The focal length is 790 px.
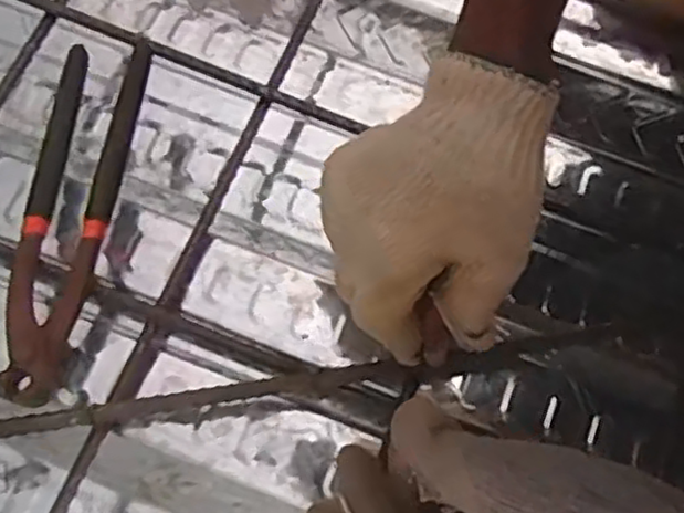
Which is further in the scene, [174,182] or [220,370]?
[174,182]

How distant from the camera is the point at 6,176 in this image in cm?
48.5

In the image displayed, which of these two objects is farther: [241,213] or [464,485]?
[241,213]

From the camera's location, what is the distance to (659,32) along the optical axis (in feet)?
1.736

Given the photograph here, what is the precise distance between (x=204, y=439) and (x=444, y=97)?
0.227 metres

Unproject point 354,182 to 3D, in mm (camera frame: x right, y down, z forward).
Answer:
(6, -35, 374)

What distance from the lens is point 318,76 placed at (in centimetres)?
59.5

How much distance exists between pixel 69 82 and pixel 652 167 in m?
0.388

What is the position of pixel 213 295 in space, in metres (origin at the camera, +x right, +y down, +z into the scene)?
(-0.075, 0.023, 0.465)

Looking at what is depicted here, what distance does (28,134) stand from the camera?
0.547 meters

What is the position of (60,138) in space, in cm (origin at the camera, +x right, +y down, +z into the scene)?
(-16.2, -6.8, 46.0)

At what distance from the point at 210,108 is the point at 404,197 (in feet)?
0.788

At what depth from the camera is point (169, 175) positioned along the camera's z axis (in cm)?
54.5

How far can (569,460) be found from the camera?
32.8 centimetres

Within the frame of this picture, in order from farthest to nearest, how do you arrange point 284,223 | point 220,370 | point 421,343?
point 284,223
point 220,370
point 421,343

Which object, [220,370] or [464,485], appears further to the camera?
[220,370]

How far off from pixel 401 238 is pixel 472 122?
0.068 metres

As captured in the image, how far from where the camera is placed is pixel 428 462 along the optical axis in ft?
1.084

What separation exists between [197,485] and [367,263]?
0.198 m

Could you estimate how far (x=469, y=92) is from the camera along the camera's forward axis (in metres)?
0.375

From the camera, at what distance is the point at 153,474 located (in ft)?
1.564

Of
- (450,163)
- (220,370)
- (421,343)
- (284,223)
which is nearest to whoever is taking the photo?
(450,163)

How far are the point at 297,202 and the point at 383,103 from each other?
0.316 feet
